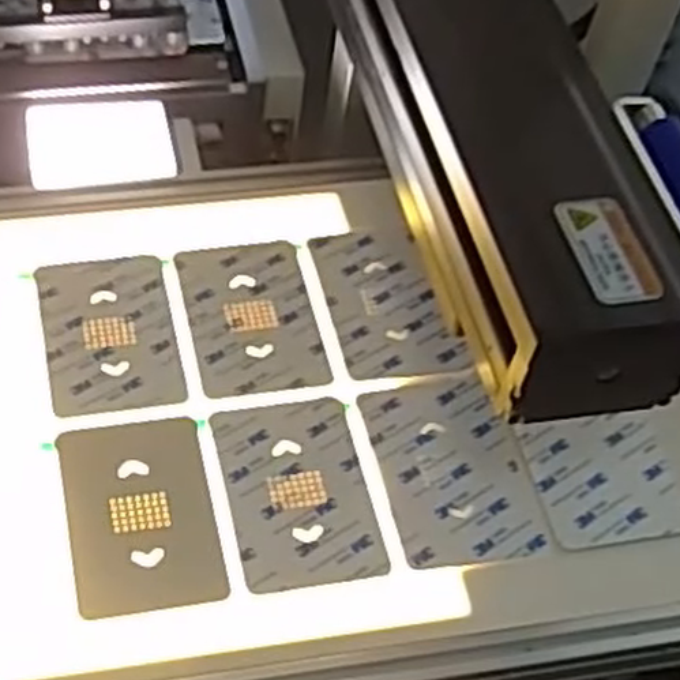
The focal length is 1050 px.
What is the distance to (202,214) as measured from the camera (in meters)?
0.67

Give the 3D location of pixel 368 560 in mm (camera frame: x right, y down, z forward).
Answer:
(14, 112, 521)

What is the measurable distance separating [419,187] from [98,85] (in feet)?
0.97

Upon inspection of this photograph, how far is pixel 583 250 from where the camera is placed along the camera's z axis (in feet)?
1.57

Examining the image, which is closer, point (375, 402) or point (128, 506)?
point (128, 506)

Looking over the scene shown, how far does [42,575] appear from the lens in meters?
0.49

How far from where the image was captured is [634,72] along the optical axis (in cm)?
81.8

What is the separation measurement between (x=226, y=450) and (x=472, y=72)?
227mm

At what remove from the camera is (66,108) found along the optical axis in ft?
2.39

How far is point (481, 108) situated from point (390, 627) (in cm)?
25.6

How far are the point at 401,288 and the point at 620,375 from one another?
0.626 feet

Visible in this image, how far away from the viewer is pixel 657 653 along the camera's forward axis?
53.3cm

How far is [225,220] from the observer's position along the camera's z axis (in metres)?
0.67

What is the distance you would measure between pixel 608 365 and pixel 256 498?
18.4 centimetres

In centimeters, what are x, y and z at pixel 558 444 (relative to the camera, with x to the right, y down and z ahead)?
(11.8, 5.9, 58.5)

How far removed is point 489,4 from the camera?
598 mm

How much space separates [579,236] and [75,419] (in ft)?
0.88

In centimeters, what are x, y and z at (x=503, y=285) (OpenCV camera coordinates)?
(7.0, -2.2, 47.4)

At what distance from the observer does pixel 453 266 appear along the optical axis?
0.53 metres
